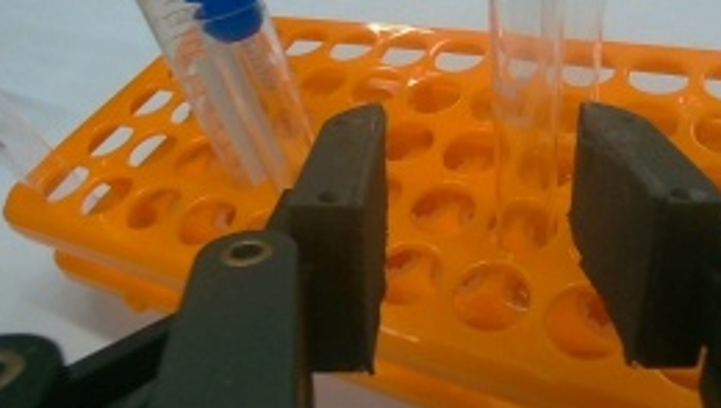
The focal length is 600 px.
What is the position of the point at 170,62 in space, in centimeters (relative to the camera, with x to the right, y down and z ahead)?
(-5.1, -3.9, 16.9)

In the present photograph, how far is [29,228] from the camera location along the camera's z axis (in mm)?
214

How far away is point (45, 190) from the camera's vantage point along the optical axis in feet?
0.72

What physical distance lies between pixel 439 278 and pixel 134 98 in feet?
0.52

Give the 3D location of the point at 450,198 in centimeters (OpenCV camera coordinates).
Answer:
(2.5, -0.2, 16.7)

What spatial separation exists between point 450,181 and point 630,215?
9.0 cm

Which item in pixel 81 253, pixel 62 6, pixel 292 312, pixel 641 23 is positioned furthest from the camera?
pixel 62 6

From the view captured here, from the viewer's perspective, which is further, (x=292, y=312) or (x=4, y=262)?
(x=4, y=262)

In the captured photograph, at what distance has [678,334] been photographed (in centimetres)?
7.8

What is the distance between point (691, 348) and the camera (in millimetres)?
78

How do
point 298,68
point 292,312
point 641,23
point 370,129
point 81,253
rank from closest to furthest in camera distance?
point 292,312 < point 370,129 < point 81,253 < point 298,68 < point 641,23

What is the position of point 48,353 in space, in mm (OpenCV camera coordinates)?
(-30, 14, 64)

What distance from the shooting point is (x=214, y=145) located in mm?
188

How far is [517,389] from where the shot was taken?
0.13m

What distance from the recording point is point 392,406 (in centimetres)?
18.2

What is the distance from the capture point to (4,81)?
0.40 meters

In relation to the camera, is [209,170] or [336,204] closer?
[336,204]

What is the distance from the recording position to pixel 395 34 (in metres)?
0.23

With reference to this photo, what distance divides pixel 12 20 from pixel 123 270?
361 mm

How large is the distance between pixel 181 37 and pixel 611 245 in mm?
124

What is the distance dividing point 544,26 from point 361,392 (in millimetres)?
123
